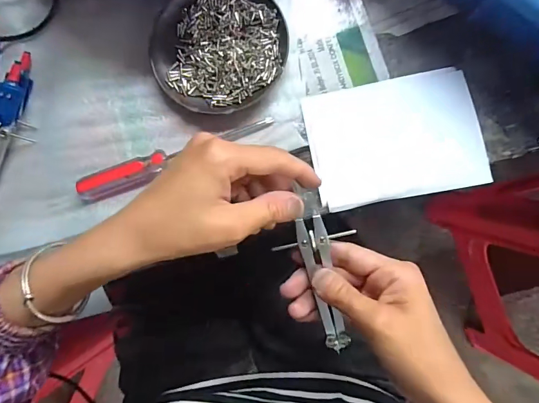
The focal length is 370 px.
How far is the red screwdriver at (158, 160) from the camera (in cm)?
32.1
